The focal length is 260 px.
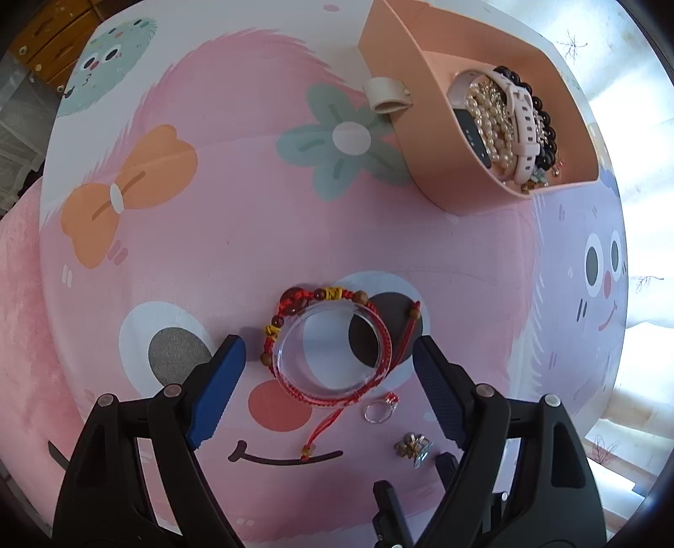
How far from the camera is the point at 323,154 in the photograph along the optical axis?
126 millimetres

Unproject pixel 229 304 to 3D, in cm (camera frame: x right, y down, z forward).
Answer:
(-4.9, 2.0, 11.9)

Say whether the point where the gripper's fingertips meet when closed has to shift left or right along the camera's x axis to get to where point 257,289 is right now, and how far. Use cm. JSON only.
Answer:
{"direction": "left", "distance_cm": 3.5}

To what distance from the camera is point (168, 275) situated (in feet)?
0.38

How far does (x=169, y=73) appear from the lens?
11.1 cm

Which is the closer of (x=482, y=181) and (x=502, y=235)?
(x=482, y=181)

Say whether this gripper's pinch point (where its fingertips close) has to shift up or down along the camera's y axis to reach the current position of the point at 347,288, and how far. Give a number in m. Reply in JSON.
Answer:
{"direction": "up", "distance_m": 0.023}

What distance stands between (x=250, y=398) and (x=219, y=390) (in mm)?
45

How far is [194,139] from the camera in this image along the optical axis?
0.12 meters

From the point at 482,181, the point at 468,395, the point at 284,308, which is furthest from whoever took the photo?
the point at 284,308

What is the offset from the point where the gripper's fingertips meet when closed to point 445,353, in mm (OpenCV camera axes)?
(68, 17, 4)

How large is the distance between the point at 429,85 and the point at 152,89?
0.541 feet

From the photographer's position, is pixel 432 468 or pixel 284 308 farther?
pixel 432 468

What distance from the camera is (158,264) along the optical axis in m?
0.11

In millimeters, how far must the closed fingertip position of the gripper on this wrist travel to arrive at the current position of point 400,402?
61

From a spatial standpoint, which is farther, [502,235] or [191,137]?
[502,235]

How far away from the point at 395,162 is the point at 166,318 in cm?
14.8

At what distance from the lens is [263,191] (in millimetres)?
121

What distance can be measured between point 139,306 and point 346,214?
12.2cm

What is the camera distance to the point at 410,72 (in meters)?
0.09

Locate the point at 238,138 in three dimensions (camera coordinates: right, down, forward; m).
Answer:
(-0.049, -0.067, 0.119)

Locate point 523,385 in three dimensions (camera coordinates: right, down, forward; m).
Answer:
(0.155, 0.096, 0.147)

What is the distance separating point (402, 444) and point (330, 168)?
0.17 m

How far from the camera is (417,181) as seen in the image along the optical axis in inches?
5.09

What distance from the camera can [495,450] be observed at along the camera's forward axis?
42 millimetres

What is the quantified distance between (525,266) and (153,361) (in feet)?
0.80

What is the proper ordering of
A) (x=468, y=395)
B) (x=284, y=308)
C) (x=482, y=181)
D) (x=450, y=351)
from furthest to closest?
(x=450, y=351), (x=284, y=308), (x=482, y=181), (x=468, y=395)
